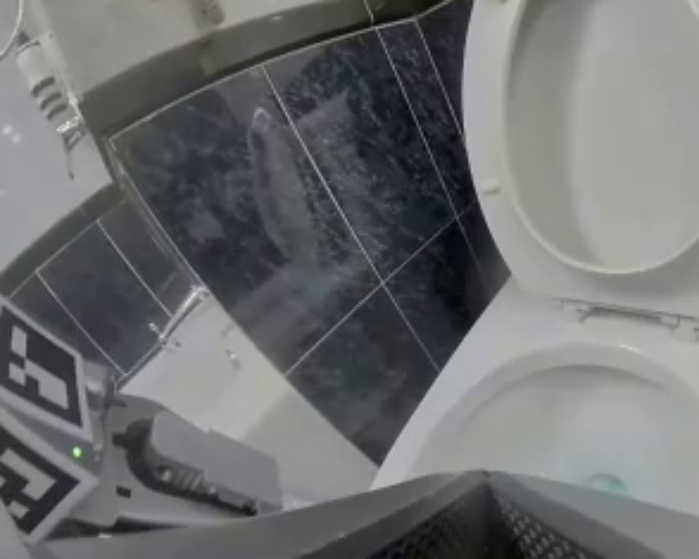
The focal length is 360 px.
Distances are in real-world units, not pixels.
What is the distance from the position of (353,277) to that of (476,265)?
320 millimetres

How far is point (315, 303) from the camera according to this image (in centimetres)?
59.7

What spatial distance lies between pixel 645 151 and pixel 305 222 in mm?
470

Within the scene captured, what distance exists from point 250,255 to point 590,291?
0.452 meters

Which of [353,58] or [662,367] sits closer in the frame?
[662,367]

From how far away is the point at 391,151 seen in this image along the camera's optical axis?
2.091ft

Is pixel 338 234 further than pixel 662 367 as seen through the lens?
Yes

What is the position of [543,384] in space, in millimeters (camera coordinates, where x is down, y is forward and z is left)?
(135, 394, -235)

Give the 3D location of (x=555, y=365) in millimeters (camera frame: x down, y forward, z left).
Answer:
(105, 372, -238)

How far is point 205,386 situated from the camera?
1.754 feet

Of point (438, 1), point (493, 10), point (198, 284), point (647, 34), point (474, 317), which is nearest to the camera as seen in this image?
point (647, 34)

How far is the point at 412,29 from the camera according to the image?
62.2 centimetres

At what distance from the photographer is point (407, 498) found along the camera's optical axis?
85 millimetres

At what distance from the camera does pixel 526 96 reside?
0.312m

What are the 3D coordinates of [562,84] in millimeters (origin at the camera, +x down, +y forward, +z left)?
(-207, 297, -202)

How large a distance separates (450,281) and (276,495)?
0.587 metres

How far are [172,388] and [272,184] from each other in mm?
318

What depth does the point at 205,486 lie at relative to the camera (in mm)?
216

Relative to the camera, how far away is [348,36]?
22.21 inches

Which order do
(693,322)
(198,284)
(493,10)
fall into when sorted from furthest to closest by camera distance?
(198,284), (493,10), (693,322)

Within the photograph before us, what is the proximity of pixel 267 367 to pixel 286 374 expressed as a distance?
0.031 meters

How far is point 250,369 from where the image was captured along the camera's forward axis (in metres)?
0.566

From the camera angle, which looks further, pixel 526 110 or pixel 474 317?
pixel 474 317
